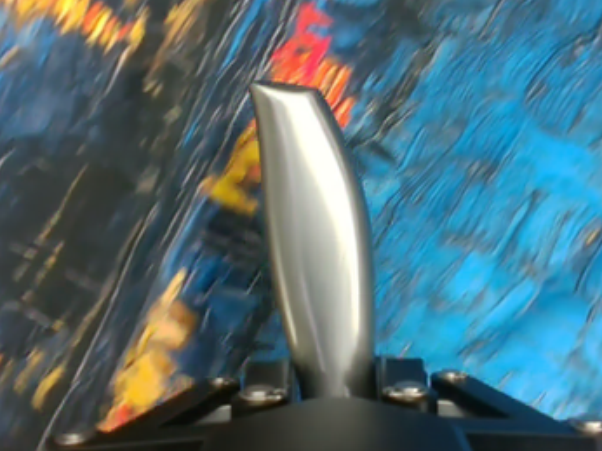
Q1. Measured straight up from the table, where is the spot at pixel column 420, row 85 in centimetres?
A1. About 0.0 cm.

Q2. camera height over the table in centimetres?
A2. About 29.3 cm.

